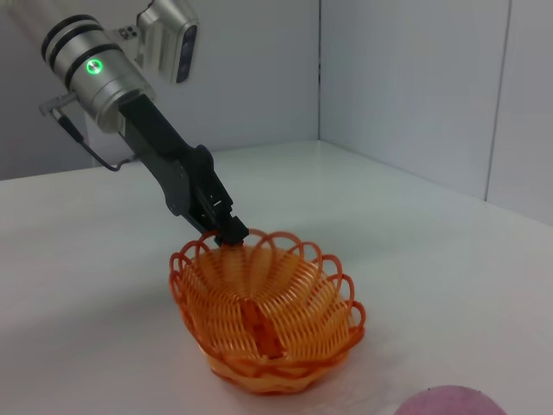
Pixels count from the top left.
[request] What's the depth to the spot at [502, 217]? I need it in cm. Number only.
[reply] 57.5
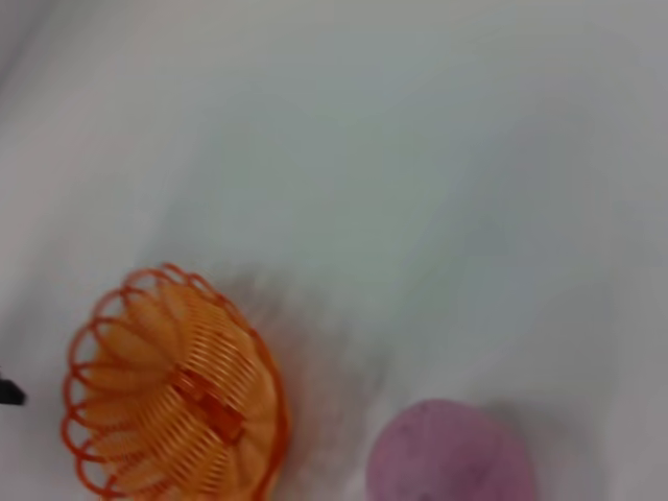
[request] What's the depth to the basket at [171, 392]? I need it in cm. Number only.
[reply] 37.3
